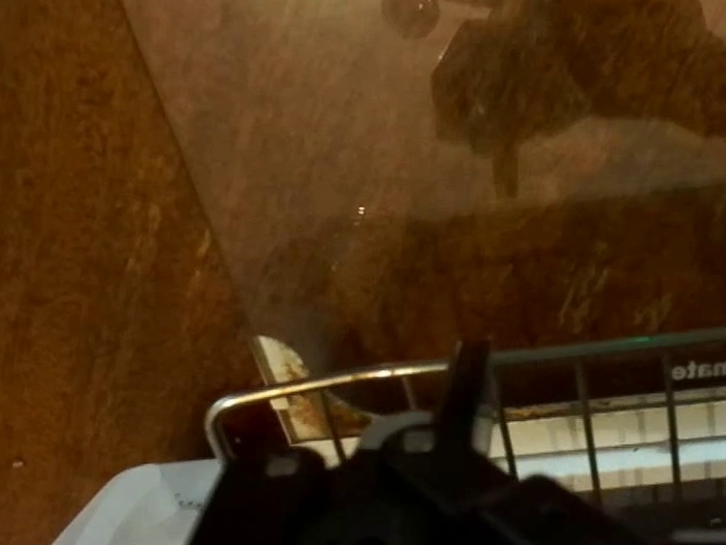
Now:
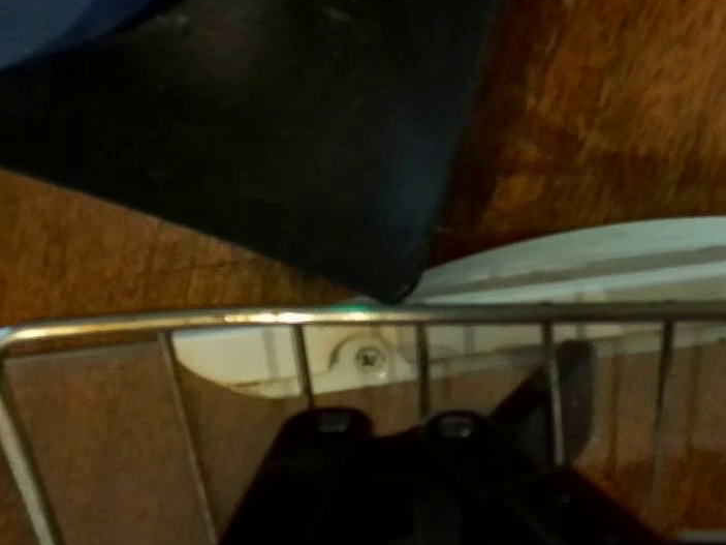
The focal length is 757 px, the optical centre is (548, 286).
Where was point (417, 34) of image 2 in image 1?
out of view
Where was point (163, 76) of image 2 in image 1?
out of view
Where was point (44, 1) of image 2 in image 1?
out of view
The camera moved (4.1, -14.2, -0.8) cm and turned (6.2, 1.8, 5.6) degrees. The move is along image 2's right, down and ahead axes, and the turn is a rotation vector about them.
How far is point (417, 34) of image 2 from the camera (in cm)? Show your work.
In image 1: out of view, so can't triangulate
Depth by eye ≈ 14.4 cm
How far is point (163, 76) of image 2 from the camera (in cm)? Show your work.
In image 1: out of view, so can't triangulate
Depth by eye ≈ 14.8 cm
